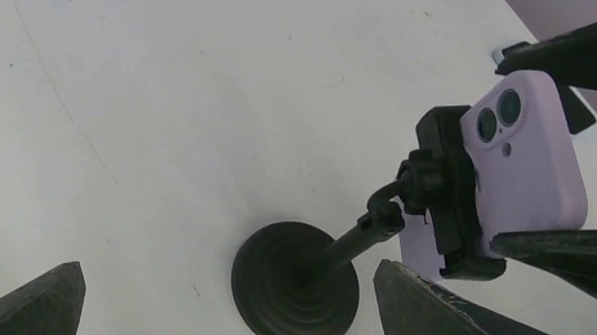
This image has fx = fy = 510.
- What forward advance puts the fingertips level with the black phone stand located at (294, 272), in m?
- The axial distance from the jaws to the black phone stand located at (294, 272) is 0.141 m.
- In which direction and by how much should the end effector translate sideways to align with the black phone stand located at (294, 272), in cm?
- Centering the tool tip on the black phone stand located at (294, 272) calls for a sideways translation of 5.3 cm to the right.
